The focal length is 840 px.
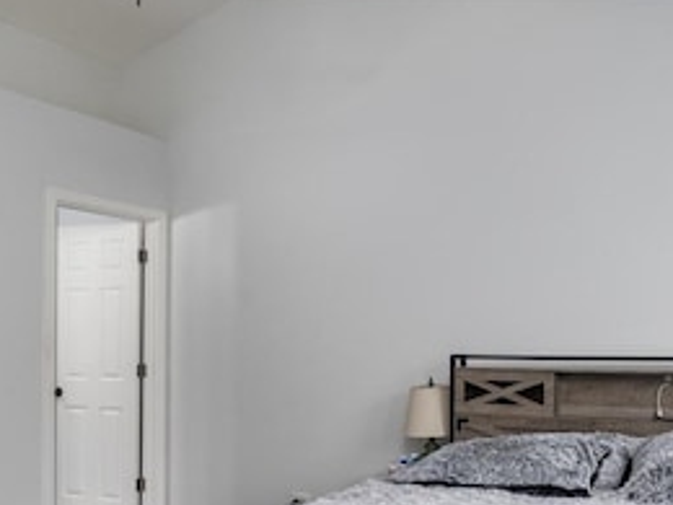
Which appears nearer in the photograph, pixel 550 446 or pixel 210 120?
pixel 550 446

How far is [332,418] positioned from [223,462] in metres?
0.73

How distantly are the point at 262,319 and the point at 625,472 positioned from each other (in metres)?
2.18

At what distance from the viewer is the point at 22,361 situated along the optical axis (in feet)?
13.9

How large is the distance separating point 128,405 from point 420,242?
2.00 metres

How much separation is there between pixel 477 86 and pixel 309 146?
96 cm

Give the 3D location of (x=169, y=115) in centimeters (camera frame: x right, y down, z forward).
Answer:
(-98, -79, 517)

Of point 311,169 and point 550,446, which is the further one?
point 311,169

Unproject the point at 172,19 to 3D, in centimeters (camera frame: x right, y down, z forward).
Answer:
(-93, -131, 507)

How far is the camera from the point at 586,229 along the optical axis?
3878mm

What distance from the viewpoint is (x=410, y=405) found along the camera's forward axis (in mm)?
3915

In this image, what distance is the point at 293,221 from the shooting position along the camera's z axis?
458 centimetres

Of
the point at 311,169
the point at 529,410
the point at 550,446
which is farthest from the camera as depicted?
the point at 311,169

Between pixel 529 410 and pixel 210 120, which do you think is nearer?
pixel 529 410

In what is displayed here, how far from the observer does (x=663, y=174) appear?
3.78 m

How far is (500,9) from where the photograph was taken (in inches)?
165

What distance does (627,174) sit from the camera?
3844 mm

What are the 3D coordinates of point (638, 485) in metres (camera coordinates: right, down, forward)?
(1.07, 0.82, 2.82)

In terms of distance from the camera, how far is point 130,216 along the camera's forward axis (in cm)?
487

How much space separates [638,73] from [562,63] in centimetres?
35

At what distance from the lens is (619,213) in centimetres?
383

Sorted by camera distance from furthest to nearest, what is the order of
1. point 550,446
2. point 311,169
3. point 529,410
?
point 311,169, point 529,410, point 550,446

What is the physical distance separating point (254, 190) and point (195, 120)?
636 millimetres
